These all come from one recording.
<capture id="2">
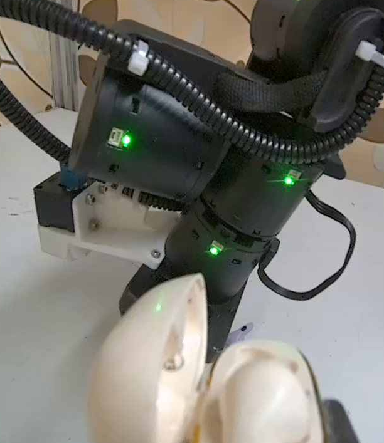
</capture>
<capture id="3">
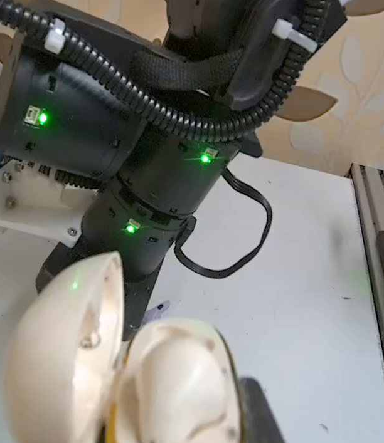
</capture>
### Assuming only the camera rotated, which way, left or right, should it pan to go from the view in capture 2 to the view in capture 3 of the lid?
Right

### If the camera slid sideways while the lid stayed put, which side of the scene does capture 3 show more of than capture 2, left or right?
Right

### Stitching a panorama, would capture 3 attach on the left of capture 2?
No

